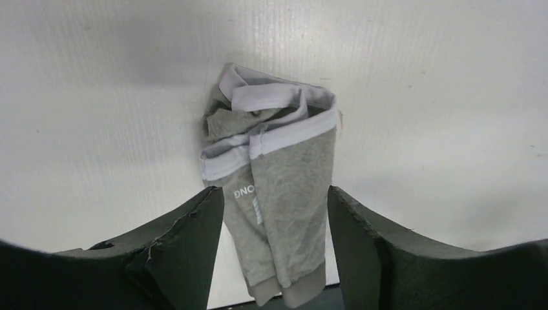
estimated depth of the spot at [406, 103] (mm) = 272
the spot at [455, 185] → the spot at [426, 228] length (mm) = 68
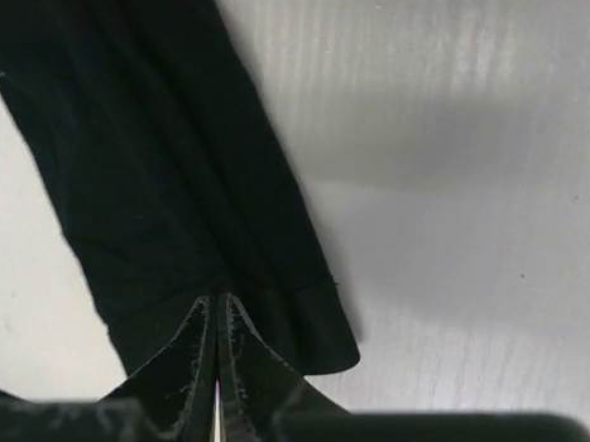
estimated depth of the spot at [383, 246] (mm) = 169
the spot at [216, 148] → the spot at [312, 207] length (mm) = 36
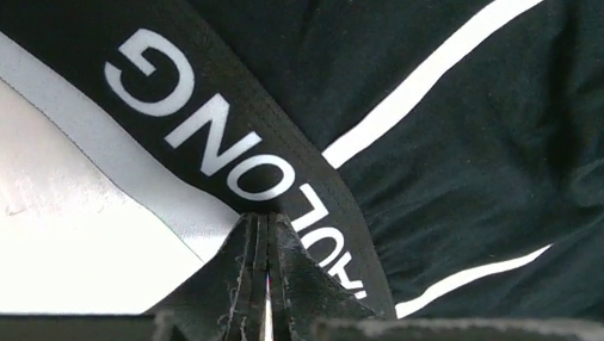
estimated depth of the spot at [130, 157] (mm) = 129
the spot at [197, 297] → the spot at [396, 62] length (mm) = 83
